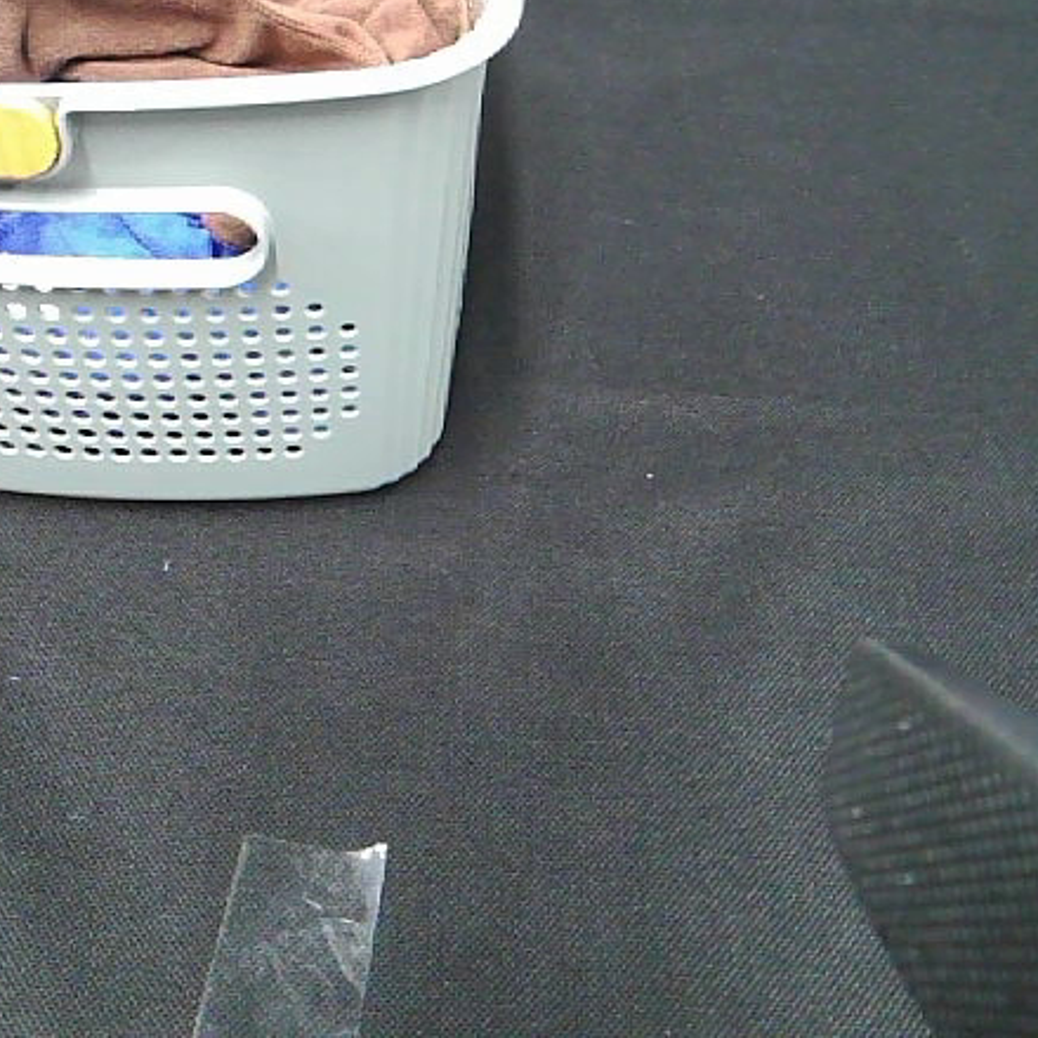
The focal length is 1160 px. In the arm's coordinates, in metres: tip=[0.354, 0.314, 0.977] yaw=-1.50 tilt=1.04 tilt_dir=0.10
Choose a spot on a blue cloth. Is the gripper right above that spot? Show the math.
Blue cloth: pixel (109, 237)
Going straight down, the gripper lands: below the image
Offset right in the image ≈ -0.088 m
Offset up in the image ≈ 0.232 m
Image right, in the arm's axes = (cos(yaw), sin(yaw)) = (cos(-1.50), sin(-1.50)) = (0.071, -0.997)
Image up, in the arm's axes = (-sin(yaw), cos(yaw)) = (0.997, 0.071)
Move = offset right × image right + offset up × image up = -0.088 × (0.071, -0.997) + 0.232 × (0.997, 0.071) = (0.225, 0.104) m
Target = tip + move = (0.354, 0.314) + (0.225, 0.104) = (0.579, 0.418) m
Length of the move = √(0.225² + 0.104²) = 0.248 m
Lined up (within 0.02 m)? 0.248 ≥ 0.02, so no
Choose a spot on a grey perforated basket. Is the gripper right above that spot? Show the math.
Grey perforated basket: pixel (145, 355)
Going straight down, the gripper lands: below the image
Offset right in the image ≈ -0.075 m
Offset up in the image ≈ 0.196 m
Image right, in the arm's axes = (cos(yaw), sin(yaw)) = (cos(-1.50), sin(-1.50)) = (0.071, -0.997)
Image up, in the arm's axes = (-sin(yaw), cos(yaw)) = (0.997, 0.071)
Move = offset right × image right + offset up × image up = -0.075 × (0.071, -0.997) + 0.196 × (0.997, 0.071) = (0.190, 0.089) m
Target = tip + move = (0.354, 0.314) + (0.190, 0.089) = (0.544, 0.403) m
Length of the move = √(0.190² + 0.089²) = 0.210 m
Lined up (within 0.02 m)? 0.210 ≥ 0.02, so no
